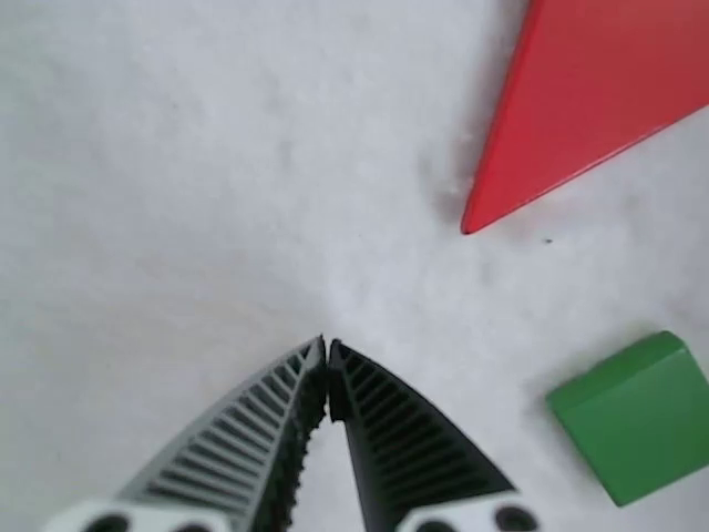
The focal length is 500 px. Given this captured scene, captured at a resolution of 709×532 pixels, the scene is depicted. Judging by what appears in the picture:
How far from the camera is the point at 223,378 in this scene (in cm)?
13.7

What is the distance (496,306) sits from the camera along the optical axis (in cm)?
12.8

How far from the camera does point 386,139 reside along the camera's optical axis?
0.120m

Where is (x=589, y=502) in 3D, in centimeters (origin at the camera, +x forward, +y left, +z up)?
(13.9, -6.5, -6.5)

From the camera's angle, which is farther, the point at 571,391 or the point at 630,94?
the point at 571,391

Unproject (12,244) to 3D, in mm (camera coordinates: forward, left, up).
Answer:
(132, 90, 6)

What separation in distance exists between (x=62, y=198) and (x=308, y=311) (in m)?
0.069

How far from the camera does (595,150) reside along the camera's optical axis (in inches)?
4.22

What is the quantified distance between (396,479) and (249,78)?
93 millimetres

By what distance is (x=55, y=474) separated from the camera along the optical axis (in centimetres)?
14.7

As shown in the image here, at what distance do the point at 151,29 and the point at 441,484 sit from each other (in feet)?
0.381

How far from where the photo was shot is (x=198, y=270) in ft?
0.428

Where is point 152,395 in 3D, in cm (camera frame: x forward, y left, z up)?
(13.9, 5.6, -3.5)

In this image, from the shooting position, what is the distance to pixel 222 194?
12.5 cm

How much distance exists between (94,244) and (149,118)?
3.6cm

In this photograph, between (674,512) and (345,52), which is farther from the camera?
(674,512)

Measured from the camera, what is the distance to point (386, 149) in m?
0.120

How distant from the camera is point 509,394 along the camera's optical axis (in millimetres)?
133

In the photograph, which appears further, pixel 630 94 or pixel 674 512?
pixel 674 512

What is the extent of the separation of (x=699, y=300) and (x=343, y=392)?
0.298ft

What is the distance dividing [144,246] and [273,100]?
0.050 m
